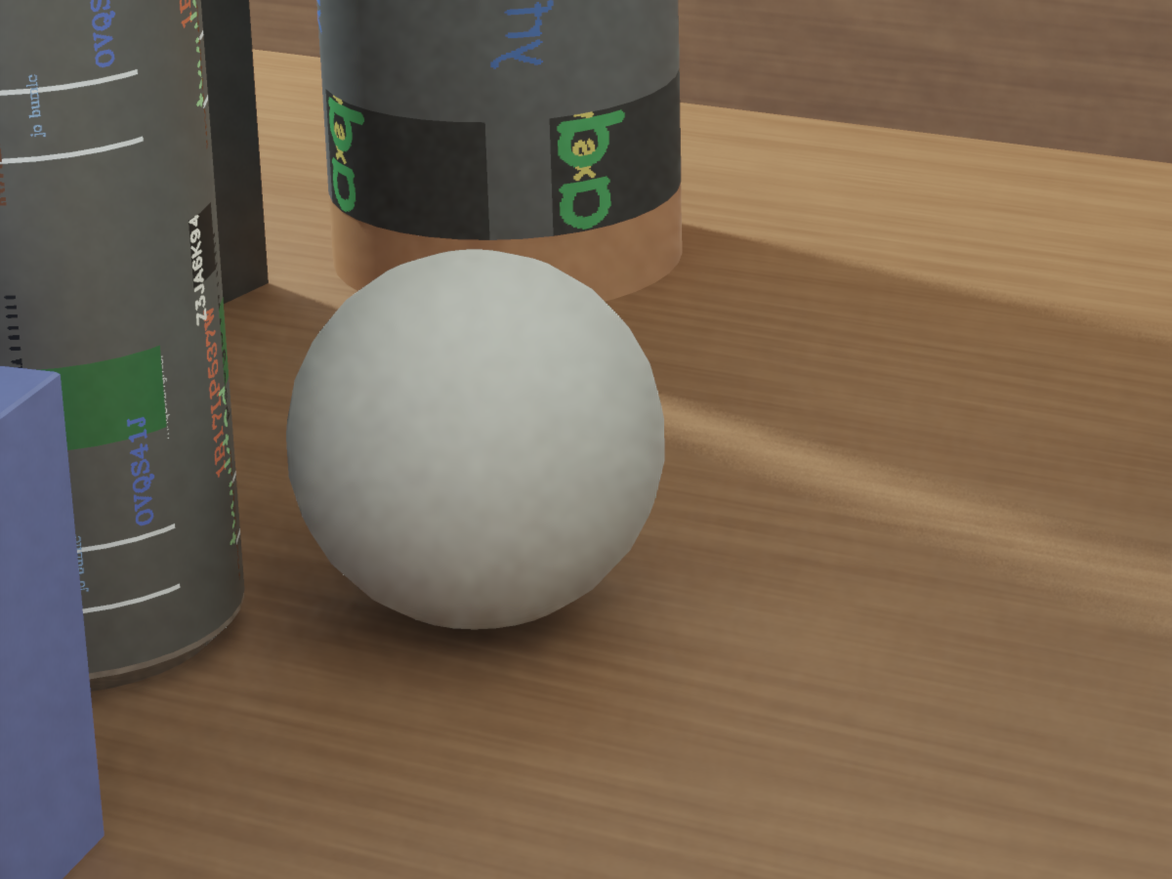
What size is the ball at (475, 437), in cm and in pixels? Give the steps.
True size ≈ 5.5 cm
Edge pixels: (351, 580), (599, 297)
Size in pixels = √((599 - 351)² + (580 - 297)²) = 376 px
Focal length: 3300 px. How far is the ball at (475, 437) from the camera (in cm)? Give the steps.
Depth = focal length × true size / size in pixels = 3300 × 5.5 / 376 = 48.3 cm
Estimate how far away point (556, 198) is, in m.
0.619
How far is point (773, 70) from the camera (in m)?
0.917
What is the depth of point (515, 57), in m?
0.607
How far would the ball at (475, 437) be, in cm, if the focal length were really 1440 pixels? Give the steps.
Depth = focal length × true size / size in pixels = 1440 × 5.5 / 376 = 21.1 cm
